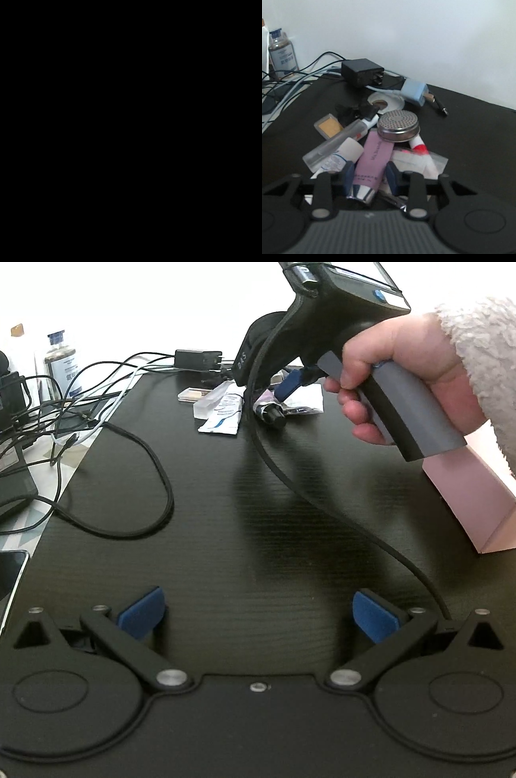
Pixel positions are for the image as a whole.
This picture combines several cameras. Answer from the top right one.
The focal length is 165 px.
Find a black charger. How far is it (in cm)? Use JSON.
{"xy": [361, 72], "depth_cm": 25.9}
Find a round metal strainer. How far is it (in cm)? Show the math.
Location: (397, 124)
Edges: (378, 130), (418, 122)
Apparent size = √((418 - 378)² + (130 - 122)²) = 41 px
Actual size ≈ 4.8 cm
Distance = focal length · actual size / apparent size = 165 · 4.8 / 41 = 19.3 cm
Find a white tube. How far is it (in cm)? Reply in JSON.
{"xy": [341, 156], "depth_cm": 15.2}
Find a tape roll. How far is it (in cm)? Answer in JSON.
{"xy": [385, 103], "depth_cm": 25.3}
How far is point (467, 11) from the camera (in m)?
0.185
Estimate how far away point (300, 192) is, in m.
0.076
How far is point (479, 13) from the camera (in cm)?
17.5
